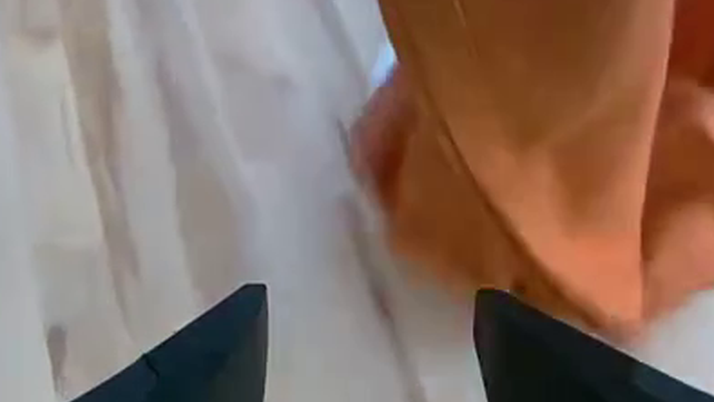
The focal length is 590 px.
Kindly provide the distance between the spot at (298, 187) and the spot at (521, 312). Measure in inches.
Around 9.9 in, point to point.
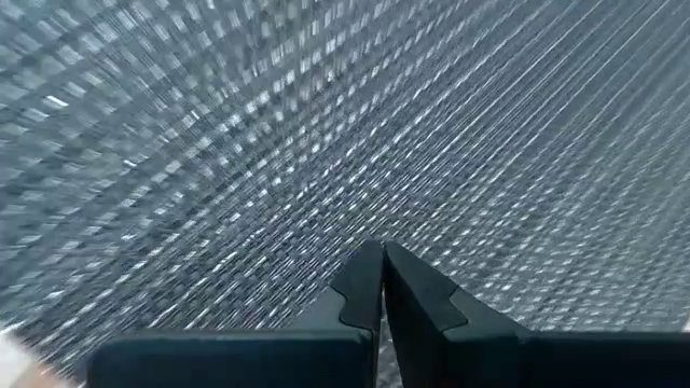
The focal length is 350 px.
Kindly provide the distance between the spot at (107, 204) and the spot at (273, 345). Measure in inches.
Around 3.1 in, point to point.
